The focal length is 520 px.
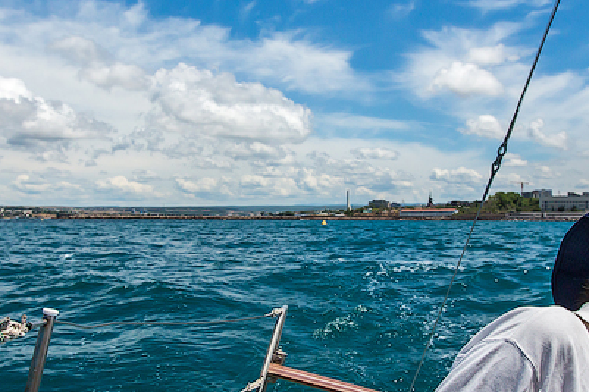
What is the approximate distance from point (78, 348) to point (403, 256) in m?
12.7

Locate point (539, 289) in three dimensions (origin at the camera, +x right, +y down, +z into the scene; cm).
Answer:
(547, 211, 1088)

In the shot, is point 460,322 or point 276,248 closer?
point 460,322

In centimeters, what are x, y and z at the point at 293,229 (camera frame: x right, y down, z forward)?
(22, 300, 4417)

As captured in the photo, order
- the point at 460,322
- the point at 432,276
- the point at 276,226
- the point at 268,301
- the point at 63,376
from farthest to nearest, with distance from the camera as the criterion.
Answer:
the point at 276,226
the point at 432,276
the point at 268,301
the point at 460,322
the point at 63,376

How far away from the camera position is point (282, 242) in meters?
27.4

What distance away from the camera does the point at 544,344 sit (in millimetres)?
1199

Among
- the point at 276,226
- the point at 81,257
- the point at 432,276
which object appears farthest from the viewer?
the point at 276,226

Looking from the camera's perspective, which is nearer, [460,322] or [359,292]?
[460,322]

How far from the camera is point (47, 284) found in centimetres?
1404

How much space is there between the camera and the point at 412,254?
62.7ft

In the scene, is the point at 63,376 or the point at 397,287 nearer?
the point at 63,376

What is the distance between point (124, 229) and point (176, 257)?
31.5 meters

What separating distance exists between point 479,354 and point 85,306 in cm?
1104

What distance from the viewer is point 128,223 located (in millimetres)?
67905

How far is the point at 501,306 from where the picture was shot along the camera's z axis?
31.7 ft

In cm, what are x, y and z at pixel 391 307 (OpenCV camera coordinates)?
(200, 227, 1024)

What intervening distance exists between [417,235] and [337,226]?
650 inches

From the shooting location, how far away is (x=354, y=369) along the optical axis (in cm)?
700

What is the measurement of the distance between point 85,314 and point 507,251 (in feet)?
50.9

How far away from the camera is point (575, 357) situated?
3.97 feet

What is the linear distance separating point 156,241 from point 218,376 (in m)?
26.1

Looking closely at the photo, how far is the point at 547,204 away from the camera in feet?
157
